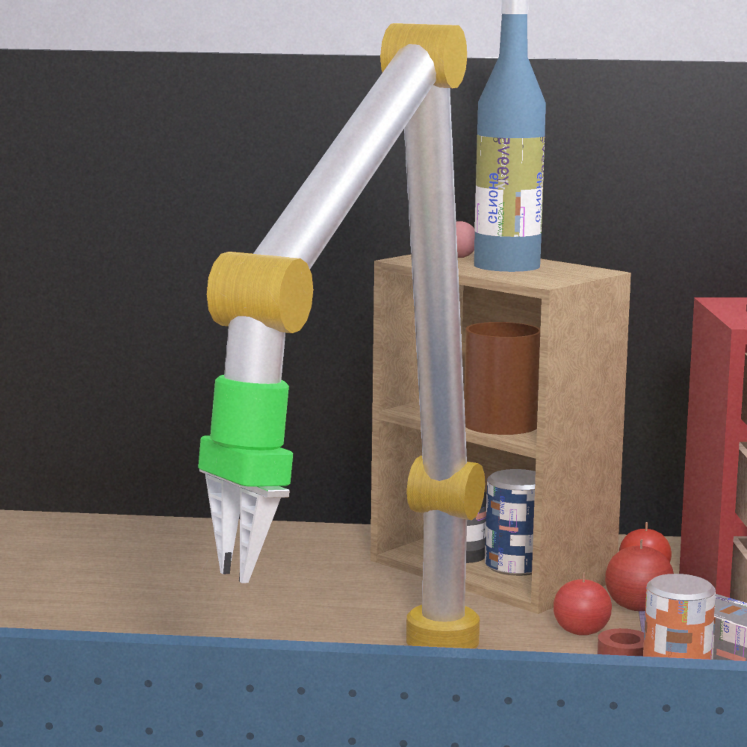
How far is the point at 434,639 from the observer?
184.4cm

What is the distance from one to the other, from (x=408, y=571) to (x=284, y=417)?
0.728m

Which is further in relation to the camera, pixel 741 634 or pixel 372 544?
pixel 372 544

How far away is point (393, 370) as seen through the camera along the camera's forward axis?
209.9cm

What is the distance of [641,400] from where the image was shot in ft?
7.827

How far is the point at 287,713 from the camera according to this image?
140.7cm

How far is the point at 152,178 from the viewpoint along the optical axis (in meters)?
2.375

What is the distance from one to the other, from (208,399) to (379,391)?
0.422 metres

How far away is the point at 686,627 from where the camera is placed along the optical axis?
1.698m

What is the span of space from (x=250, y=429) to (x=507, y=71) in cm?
73.2

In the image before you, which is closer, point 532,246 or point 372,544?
point 532,246

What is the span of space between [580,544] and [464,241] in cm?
37.5

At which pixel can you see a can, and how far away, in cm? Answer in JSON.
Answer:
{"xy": [510, 521], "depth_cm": 204.9}

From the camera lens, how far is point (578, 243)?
2345mm

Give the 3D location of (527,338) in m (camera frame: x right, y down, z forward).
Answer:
(0.171, -0.040, 1.979)

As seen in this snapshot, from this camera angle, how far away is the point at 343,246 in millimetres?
2373

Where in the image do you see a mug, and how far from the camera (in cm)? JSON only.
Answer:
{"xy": [501, 377], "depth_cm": 198.2}

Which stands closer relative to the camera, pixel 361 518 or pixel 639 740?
pixel 639 740

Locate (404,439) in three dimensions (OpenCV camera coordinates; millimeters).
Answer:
(37, 80, 2136)
